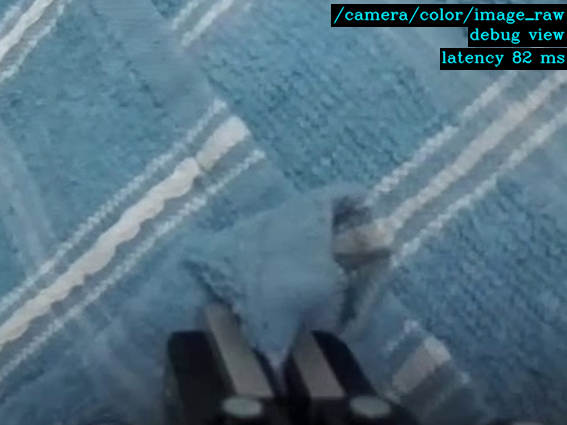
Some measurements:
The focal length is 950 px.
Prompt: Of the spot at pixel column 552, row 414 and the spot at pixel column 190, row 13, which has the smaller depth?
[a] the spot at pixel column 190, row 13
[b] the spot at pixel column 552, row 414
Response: [b] the spot at pixel column 552, row 414

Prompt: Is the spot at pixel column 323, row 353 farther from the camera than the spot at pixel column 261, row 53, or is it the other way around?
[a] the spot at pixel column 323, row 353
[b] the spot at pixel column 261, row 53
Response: [b] the spot at pixel column 261, row 53

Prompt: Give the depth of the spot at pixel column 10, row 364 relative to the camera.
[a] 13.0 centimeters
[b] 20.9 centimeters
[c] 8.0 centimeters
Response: [b] 20.9 centimeters

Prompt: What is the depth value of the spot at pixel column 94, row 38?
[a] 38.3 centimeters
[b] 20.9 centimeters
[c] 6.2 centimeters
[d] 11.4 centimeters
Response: [b] 20.9 centimeters

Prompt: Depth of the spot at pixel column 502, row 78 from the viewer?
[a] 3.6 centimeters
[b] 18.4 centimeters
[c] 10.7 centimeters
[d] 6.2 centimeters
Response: [b] 18.4 centimeters

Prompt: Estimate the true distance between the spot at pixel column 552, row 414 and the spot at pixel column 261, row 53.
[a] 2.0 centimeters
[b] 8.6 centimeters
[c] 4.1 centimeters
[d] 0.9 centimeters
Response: [b] 8.6 centimeters

